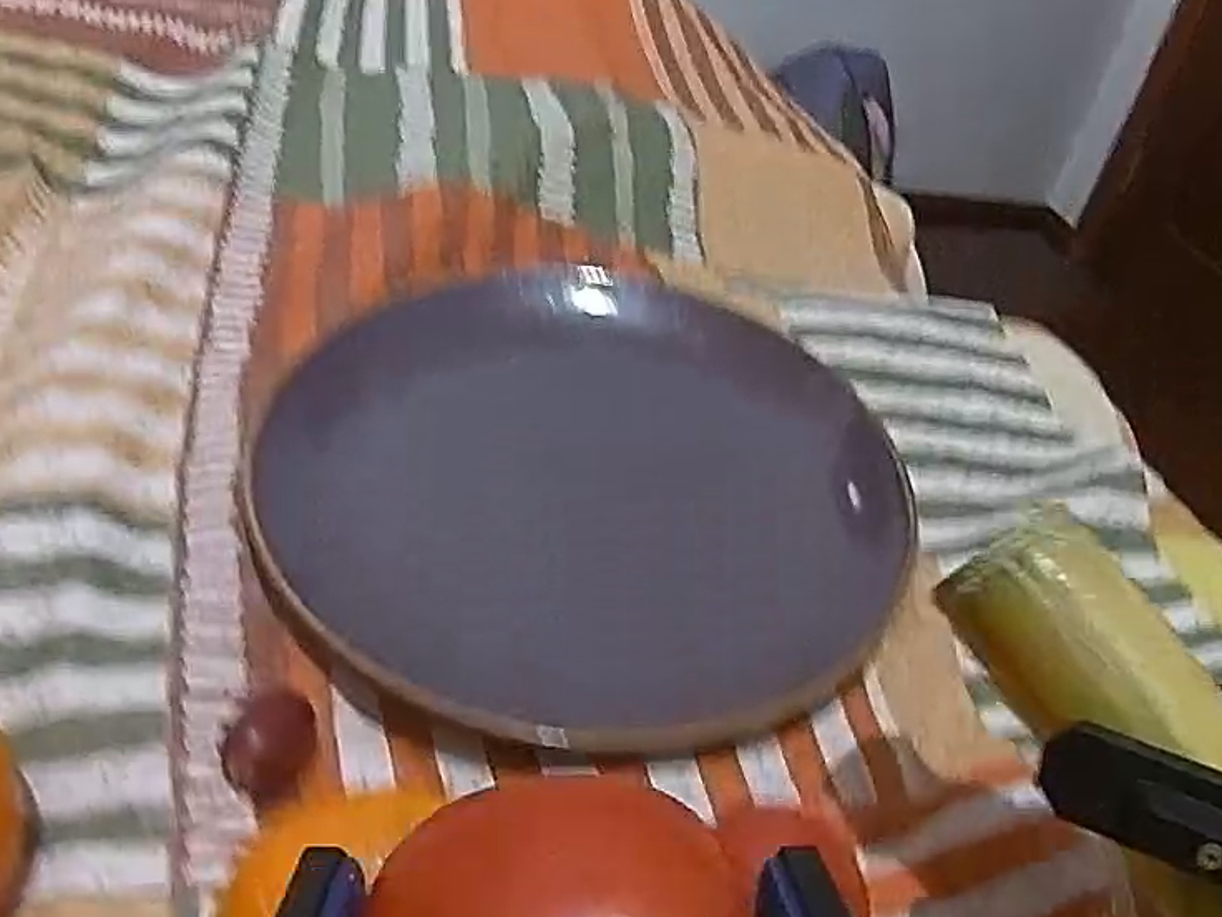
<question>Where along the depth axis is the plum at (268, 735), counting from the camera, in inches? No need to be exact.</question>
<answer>9 inches</answer>
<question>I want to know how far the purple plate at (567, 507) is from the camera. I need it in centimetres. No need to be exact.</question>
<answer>30 centimetres</answer>
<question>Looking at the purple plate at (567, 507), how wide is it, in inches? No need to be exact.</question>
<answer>7 inches</answer>
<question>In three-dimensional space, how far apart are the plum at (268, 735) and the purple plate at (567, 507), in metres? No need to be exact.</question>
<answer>0.11 metres</answer>
